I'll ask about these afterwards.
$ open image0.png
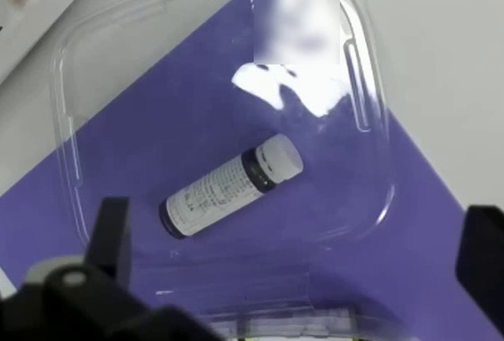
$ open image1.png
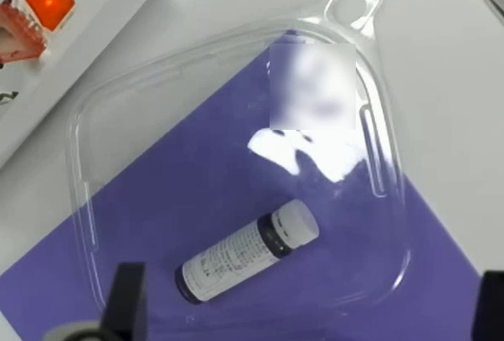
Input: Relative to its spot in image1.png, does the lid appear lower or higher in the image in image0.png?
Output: Higher
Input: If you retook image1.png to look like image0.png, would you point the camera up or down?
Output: Down
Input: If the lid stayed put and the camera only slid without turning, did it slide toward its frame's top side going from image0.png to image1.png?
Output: Yes
